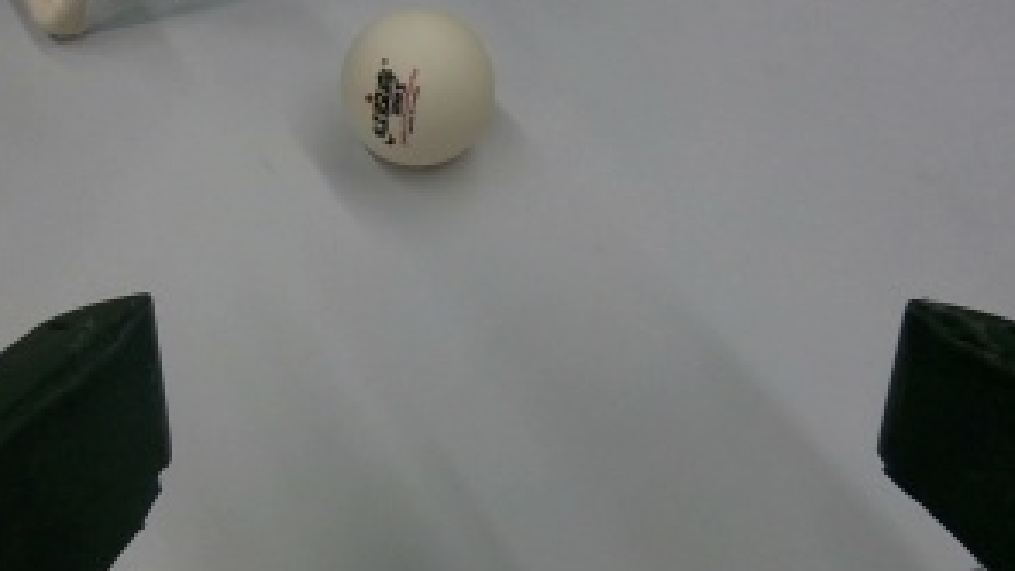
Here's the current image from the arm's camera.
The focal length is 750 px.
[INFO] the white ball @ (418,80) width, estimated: 0.04 m
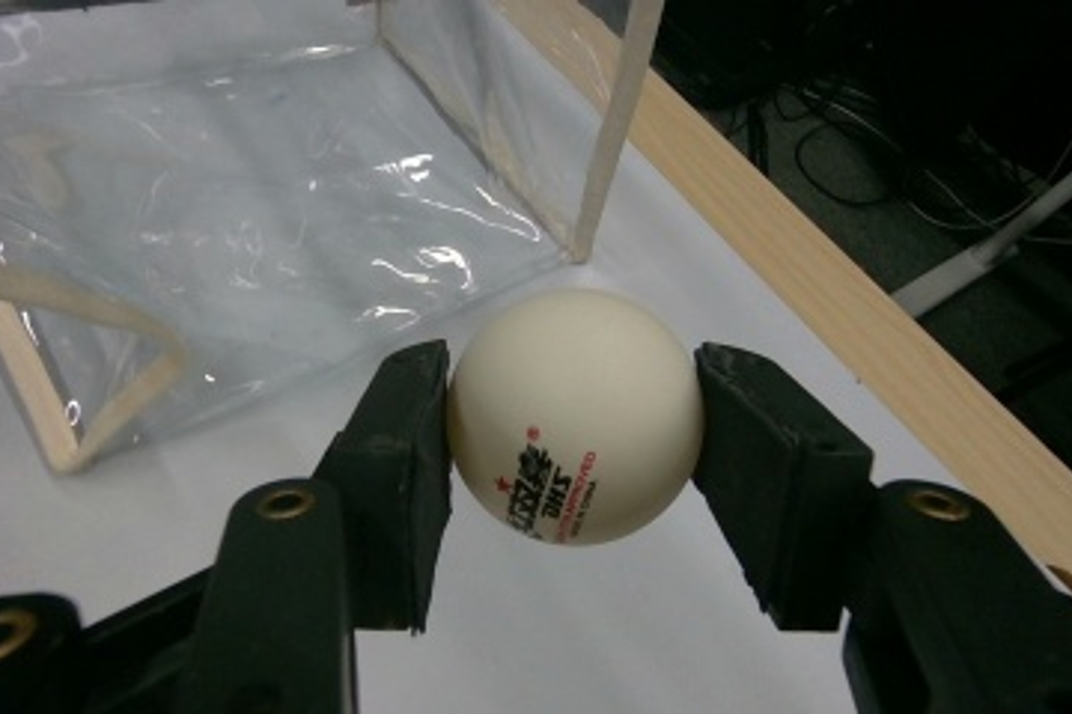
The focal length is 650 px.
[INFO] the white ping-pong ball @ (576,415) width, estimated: 0.03 m
